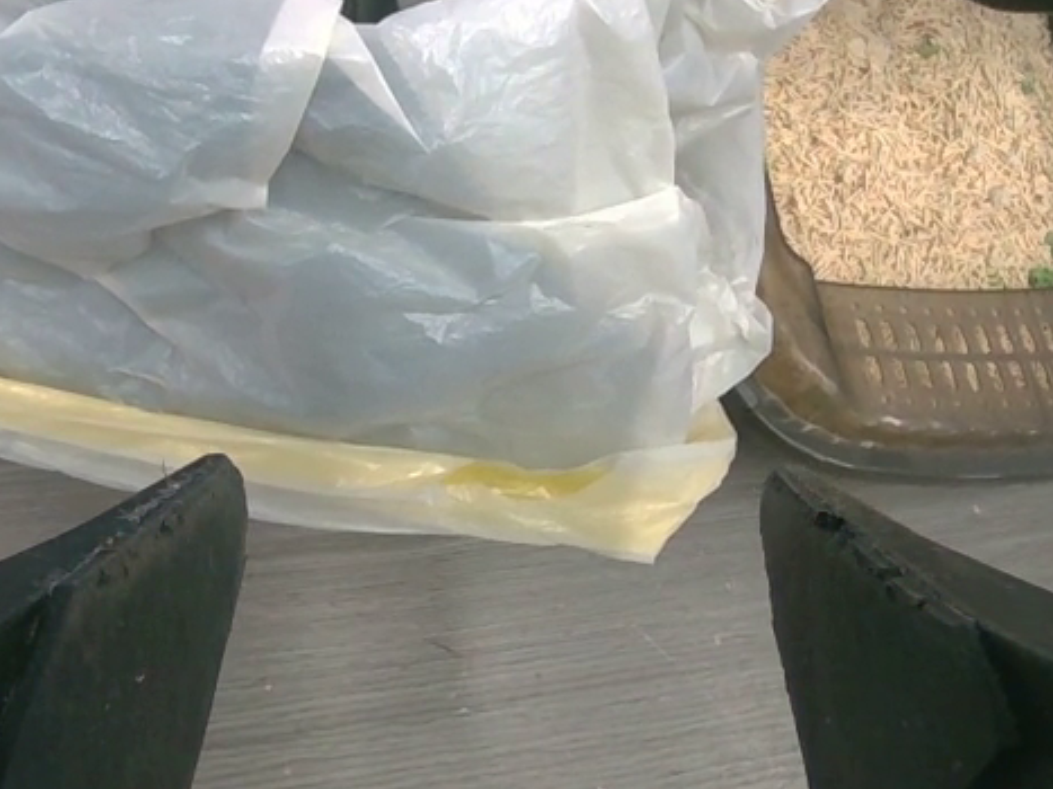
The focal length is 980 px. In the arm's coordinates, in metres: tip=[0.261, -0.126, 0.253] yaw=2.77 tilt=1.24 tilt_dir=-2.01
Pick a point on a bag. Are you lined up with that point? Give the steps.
Bag: pixel (100, 183)
Going straight down, the gripper lands at: (387, 631)
Gap right in the image ≈ -0.061 m
Gap up in the image ≈ 0.037 m
Image right, in the arm's axes = (cos(yaw), sin(yaw)) = (cos(2.77), sin(2.77)) = (-0.932, 0.363)
Image up, in the arm's axes = (-sin(yaw), cos(yaw)) = (-0.363, -0.932)
Move = gap right × image right + gap up × image up = -0.061 × (-0.932, 0.363) + 0.037 × (-0.363, -0.932) = (0.043, -0.057) m
New position = tip + move = (0.261, -0.126) + (0.043, -0.057) = (0.304, -0.183) m
Length of the move = √(0.043² + (-0.057)²) = 0.071 m
Lined up (within 0.02 m)? 0.071 ≥ 0.02, so no
